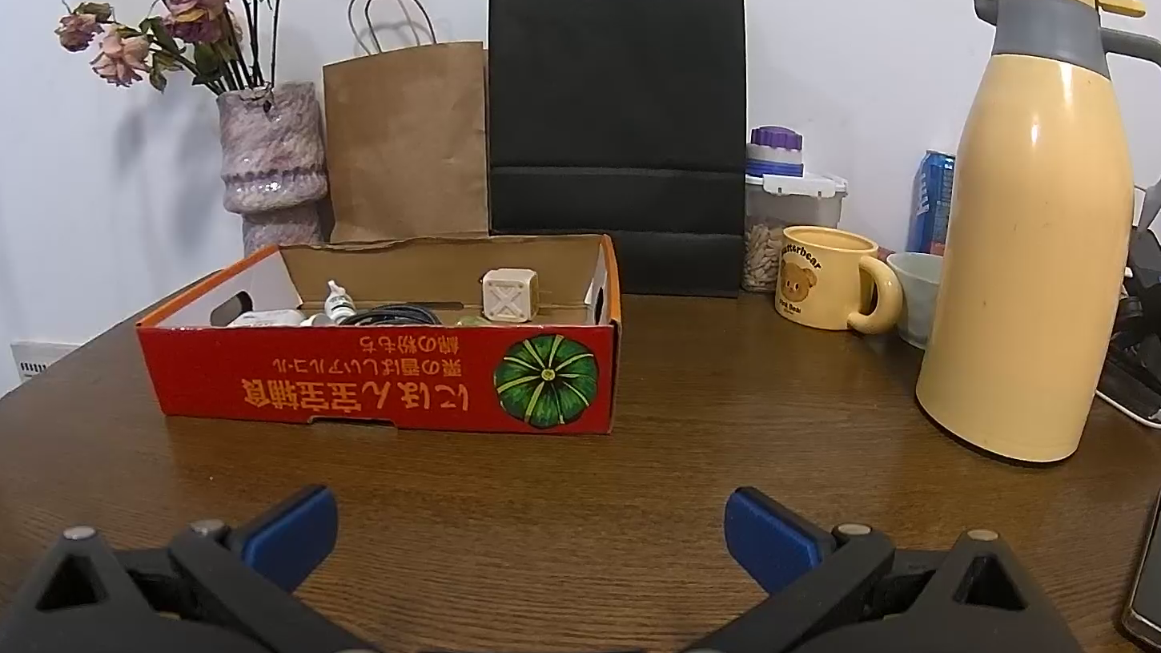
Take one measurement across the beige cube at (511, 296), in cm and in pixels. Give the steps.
Real size ≈ 4.8 cm
Edges: (482, 296), (537, 296)
Size in pixels = 537 − 482 = 55 px
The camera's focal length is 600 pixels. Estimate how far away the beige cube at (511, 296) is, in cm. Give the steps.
Depth = focal length × real size / size in pixels = 600 × 4.8 / 55 = 52.4 cm
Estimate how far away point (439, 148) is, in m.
0.613
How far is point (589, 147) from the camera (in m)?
0.546
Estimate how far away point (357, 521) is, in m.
0.276
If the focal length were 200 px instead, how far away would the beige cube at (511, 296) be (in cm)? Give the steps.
Depth = focal length × real size / size in pixels = 200 × 4.8 / 55 = 17.5 cm
